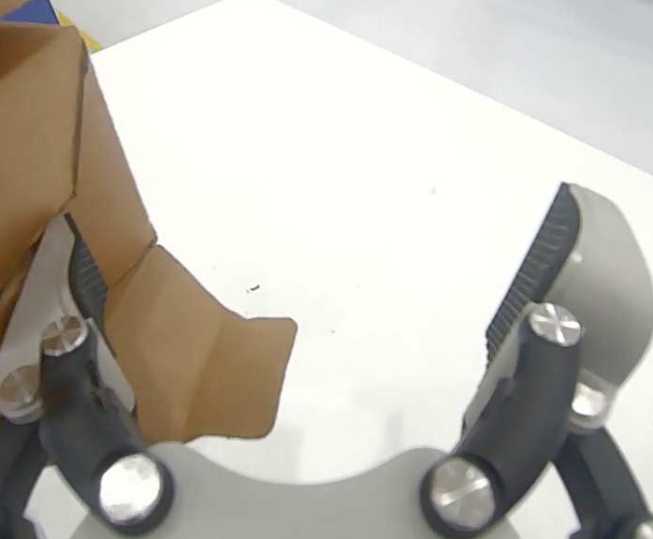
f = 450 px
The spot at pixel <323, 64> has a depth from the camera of 59 cm.
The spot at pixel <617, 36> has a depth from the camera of 187 cm.
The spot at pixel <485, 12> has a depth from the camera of 199 cm.
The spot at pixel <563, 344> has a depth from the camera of 8 cm.
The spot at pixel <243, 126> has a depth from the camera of 51 cm.
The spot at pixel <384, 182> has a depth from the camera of 47 cm.
